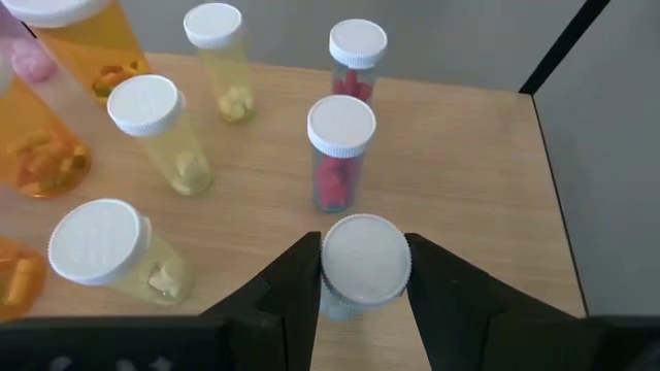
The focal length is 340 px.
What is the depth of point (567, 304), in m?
0.16
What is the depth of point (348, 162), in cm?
13.1
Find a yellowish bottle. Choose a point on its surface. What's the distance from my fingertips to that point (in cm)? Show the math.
Where the fingertips would meet: pixel (363, 246), depth ≈ 11.0 cm
Yellowish bottle: pixel (147, 112), depth ≈ 12.4 cm
Forward = object depth - fingertip depth = 12.4 - 11.0 = 1.4 cm
Right of the fingertips ≈ -7.9 cm
Down from the fingertips ≈ -4.7 cm
Distance = √(forward² + right² + down²) = √(1.4² + (-7.9)² + (-4.7)²) = 9.3 cm
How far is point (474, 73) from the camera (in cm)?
29.8
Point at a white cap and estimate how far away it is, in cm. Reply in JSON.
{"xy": [101, 235], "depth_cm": 10.0}
